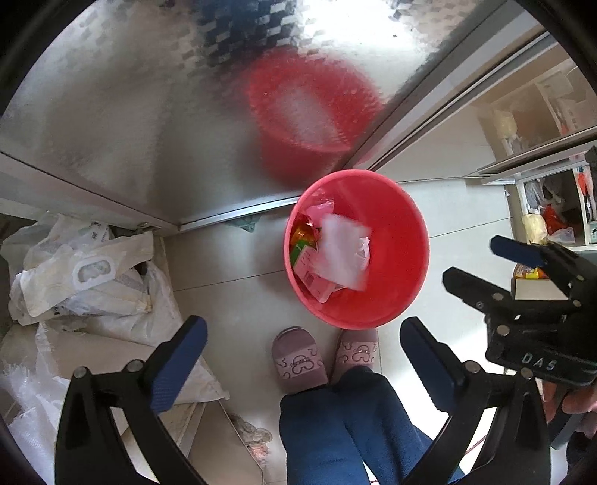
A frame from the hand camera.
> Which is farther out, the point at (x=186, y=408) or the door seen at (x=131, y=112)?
point at (x=186, y=408)
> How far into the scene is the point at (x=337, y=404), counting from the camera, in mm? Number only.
357
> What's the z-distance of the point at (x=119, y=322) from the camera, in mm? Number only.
241
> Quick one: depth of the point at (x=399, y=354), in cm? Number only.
48.8
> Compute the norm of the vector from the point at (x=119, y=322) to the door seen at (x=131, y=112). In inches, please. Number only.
11.7
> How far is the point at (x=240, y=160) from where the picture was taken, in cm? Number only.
20.3
